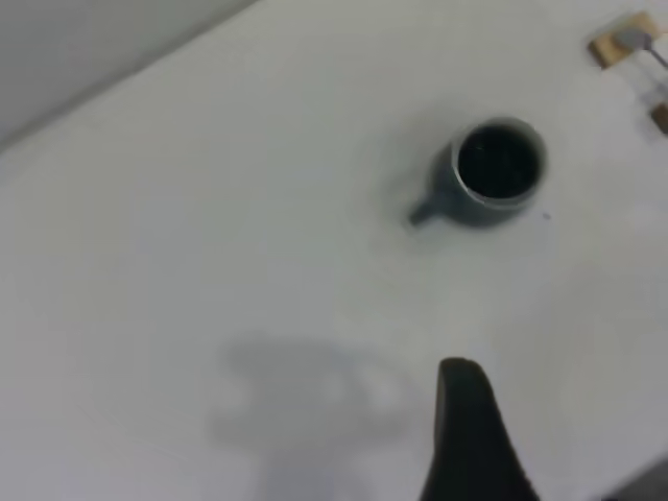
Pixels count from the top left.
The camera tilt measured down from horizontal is 81°.
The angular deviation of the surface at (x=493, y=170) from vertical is 65°.
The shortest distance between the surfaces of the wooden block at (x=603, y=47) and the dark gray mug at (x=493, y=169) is 14.0 cm.
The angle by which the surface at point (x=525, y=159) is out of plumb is 41°.
